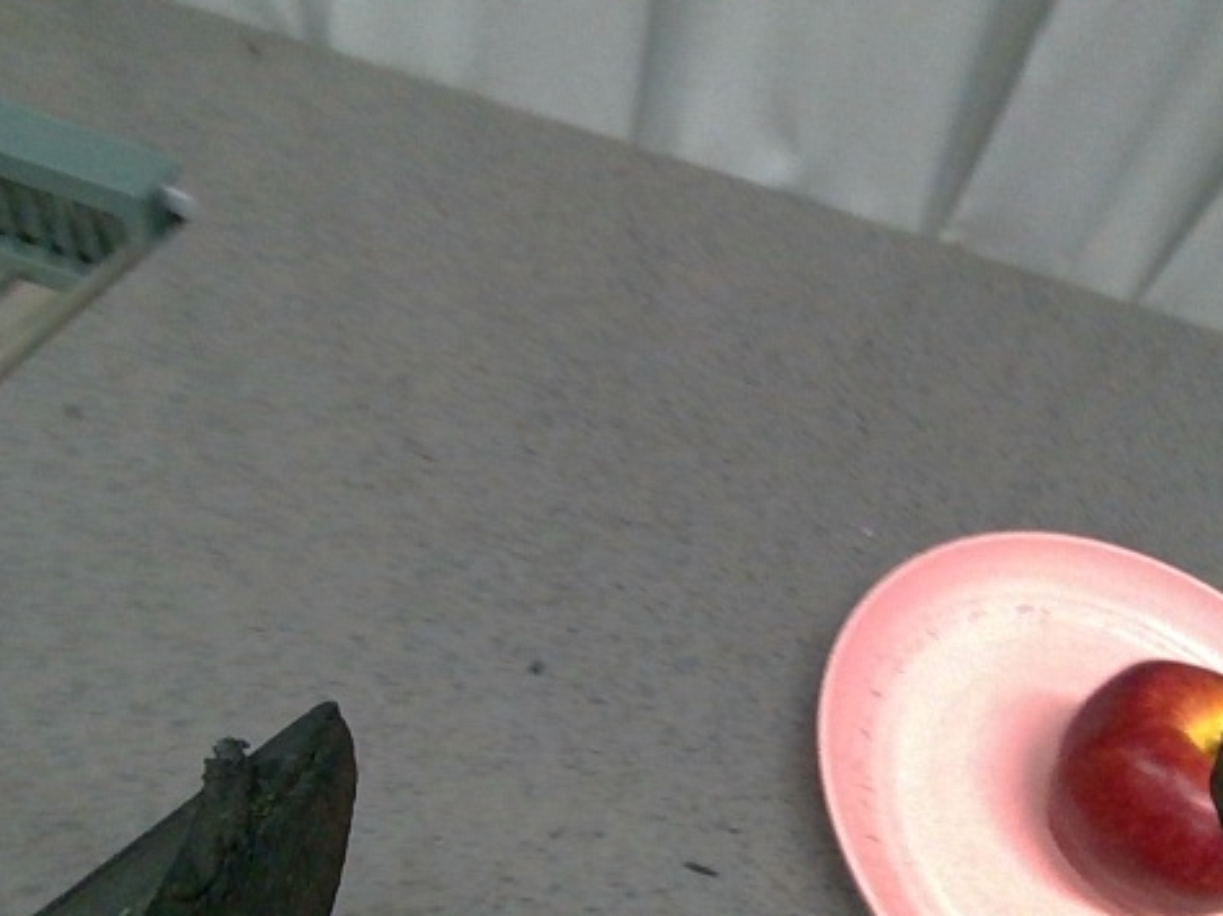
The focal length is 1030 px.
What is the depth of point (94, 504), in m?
0.393
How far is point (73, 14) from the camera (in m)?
0.623
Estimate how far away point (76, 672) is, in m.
0.346
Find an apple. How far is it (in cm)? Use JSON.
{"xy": [1131, 806], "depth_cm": 31.4}
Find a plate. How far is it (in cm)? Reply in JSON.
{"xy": [966, 659], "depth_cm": 40.8}
